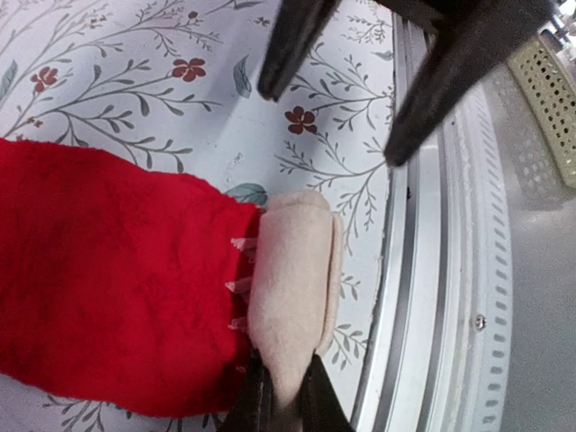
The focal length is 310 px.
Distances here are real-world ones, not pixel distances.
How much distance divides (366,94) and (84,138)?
0.161m

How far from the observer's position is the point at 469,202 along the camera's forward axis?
7.35 inches

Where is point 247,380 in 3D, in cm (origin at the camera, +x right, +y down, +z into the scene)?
(-1.0, 4.6, 7.5)

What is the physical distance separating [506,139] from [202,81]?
296 mm

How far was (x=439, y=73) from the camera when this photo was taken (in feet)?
0.249

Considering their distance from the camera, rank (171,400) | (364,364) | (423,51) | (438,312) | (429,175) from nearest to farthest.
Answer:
(171,400)
(364,364)
(438,312)
(429,175)
(423,51)

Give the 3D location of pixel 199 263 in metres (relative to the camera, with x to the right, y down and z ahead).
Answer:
(-0.028, 0.016, 0.095)

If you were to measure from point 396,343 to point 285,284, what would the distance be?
0.078m

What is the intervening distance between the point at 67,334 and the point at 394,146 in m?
0.116

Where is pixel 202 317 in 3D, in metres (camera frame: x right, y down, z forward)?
(-0.026, 0.033, 0.090)

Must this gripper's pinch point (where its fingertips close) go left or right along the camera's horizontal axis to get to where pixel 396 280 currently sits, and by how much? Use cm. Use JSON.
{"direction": "right", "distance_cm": 5.4}

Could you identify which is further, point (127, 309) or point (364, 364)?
point (364, 364)

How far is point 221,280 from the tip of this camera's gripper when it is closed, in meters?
0.036

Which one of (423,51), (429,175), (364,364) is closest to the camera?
(364,364)

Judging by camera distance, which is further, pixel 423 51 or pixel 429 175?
pixel 423 51

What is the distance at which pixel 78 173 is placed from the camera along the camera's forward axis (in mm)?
84

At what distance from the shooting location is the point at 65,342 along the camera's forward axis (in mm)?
71

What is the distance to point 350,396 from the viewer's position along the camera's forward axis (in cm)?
11.3

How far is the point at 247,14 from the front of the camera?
168 millimetres

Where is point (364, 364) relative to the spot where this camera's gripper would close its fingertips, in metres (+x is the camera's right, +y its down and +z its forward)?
(0.035, 0.016, 0.028)

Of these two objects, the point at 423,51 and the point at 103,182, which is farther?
the point at 423,51

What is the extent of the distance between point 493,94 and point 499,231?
0.655ft

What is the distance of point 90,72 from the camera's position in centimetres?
11.5

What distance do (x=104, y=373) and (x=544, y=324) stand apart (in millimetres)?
307

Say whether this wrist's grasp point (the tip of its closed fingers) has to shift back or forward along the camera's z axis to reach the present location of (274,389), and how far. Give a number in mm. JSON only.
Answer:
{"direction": "back", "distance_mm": 21}

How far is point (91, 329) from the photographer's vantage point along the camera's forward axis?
7.5cm

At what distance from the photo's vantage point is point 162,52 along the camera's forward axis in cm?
13.4
